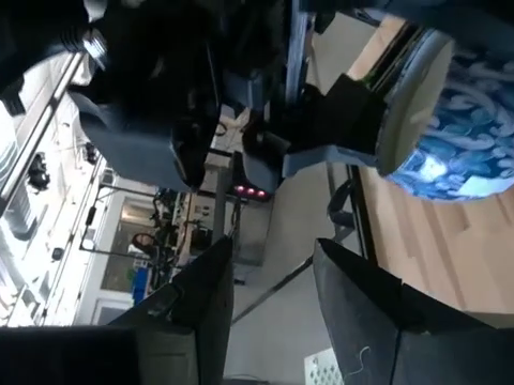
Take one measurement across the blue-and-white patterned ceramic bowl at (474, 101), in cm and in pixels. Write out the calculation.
Physical size ≈ 4.5 cm
Opposite edges: (443, 199), (489, 54)
Apparent size = √((489 − 443)² + (199 − 54)²) = 152 px
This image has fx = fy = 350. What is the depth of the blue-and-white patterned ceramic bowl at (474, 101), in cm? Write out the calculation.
Distance = focal length × physical size / apparent size = 350 × 4.5 / 152 = 10.4 cm
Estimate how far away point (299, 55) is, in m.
0.145
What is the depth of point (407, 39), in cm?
63.7
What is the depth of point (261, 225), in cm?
393.5
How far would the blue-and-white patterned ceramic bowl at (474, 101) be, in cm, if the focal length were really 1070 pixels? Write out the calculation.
Distance = focal length × physical size / apparent size = 1070 × 4.5 / 152 = 31.7 cm
